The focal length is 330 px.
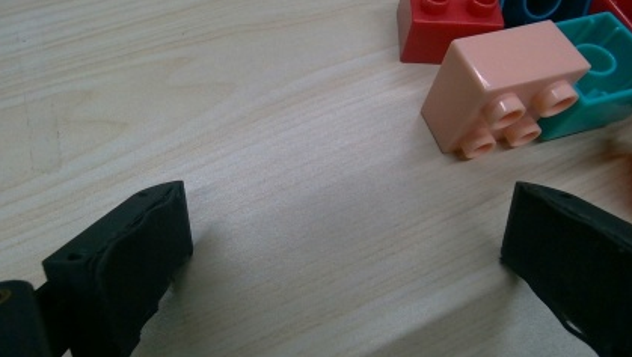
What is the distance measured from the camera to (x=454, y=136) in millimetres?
102

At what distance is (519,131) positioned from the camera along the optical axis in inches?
3.99

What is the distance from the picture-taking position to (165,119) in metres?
0.119

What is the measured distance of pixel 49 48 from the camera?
0.135 meters

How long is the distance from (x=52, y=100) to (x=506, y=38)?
15.7 cm

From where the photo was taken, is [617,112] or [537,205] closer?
[537,205]

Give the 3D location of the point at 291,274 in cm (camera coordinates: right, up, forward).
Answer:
(-0.7, -2.8, 9.5)

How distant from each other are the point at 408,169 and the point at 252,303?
6.4 centimetres

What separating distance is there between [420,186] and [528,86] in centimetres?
4.1

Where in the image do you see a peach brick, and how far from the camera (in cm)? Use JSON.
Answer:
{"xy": [504, 88], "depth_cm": 8.3}

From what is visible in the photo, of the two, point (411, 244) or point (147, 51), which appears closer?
point (411, 244)

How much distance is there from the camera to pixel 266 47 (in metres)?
0.135

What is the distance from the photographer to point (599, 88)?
0.099m

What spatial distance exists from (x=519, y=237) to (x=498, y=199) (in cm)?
2.7

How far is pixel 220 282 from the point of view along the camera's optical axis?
0.309ft

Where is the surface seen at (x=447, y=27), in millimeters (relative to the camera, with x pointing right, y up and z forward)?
(46, 53, 114)

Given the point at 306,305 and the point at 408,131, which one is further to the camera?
the point at 408,131

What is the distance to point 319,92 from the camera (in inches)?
4.87
